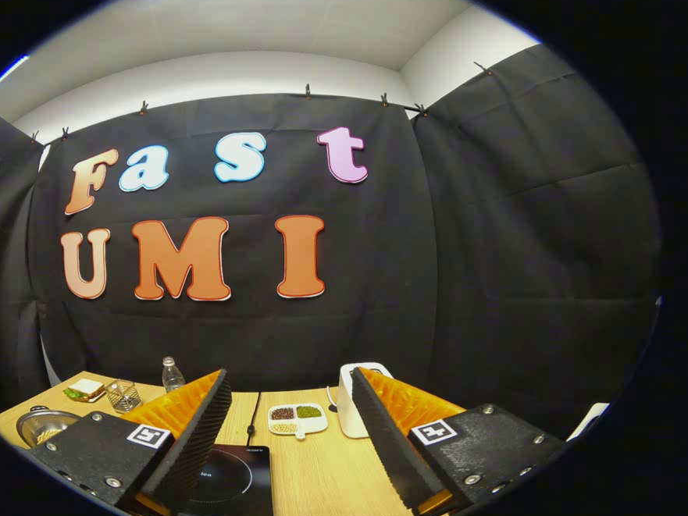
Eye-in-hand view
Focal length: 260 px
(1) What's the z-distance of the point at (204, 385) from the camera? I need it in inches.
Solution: The camera is 3.9 in from the point at (204, 385).
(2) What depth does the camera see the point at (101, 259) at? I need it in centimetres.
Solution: 59.0 cm.
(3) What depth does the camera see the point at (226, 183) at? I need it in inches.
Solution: The camera is 28.3 in from the point at (226, 183).
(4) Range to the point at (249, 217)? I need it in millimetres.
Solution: About 727 mm from the camera.
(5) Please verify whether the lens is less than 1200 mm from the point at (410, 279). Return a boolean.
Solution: True
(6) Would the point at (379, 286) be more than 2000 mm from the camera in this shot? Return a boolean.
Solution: False
